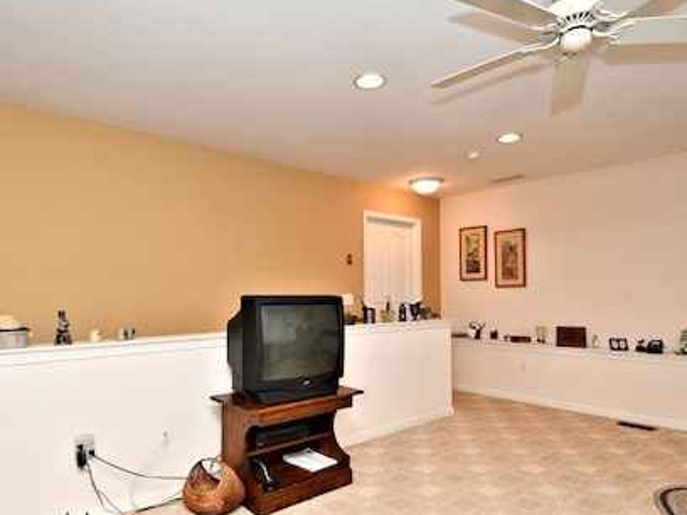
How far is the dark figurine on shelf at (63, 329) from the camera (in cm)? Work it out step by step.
Edge pixels: (63, 309), (63, 345)
Real size ≈ 19.5 cm
Size in the image = 345 − 309 = 36 px
Focal length ≈ 470 px
Distance = focal length × real size / size in the image = 470 × 19.5 / 36 = 254.6 cm
